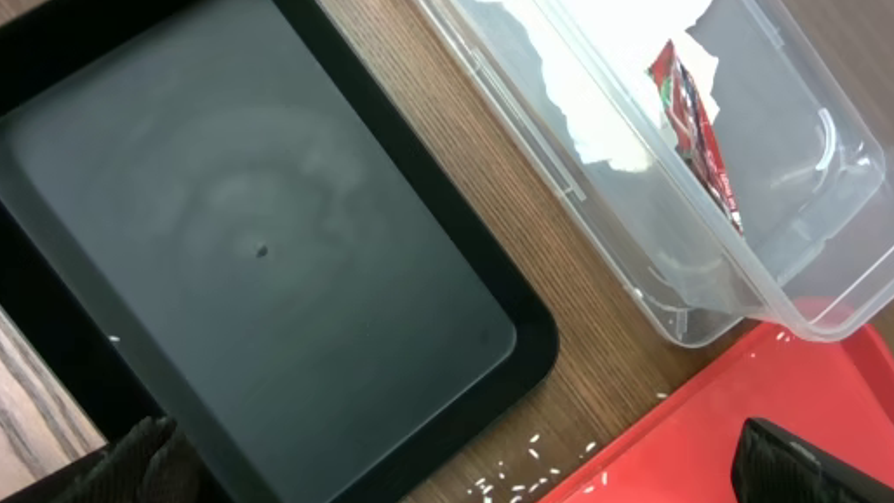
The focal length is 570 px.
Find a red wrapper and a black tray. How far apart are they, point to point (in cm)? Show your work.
Red wrapper: pixel (698, 145), depth ≈ 27.2 cm
Black tray: pixel (176, 253), depth ≈ 28.3 cm
Difference in the image plane ≈ 26.3 cm
Depth difference = 28.3 - 27.2 = 1.1 cm
Total distance = sqrt(difference in the image plane^2 + depth difference^2) = sqrt(26.3^2 + 1.1^2) = 26.3 cm
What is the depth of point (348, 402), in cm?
29.2
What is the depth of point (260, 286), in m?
0.289
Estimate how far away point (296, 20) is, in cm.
30.1
